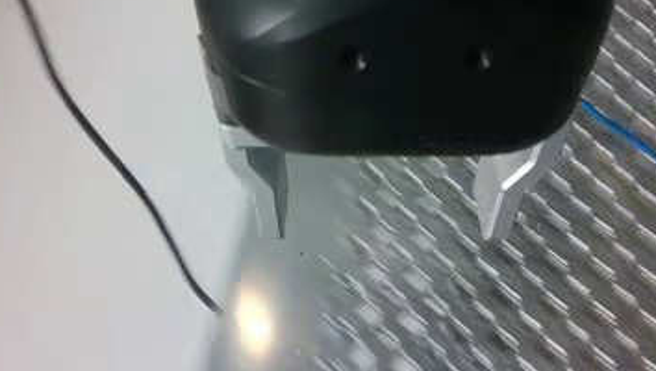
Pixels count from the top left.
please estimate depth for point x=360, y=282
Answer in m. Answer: 0.270 m
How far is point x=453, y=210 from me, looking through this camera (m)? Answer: 0.280 m
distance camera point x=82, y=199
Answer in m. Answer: 0.323 m
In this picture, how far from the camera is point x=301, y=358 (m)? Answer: 0.259 m
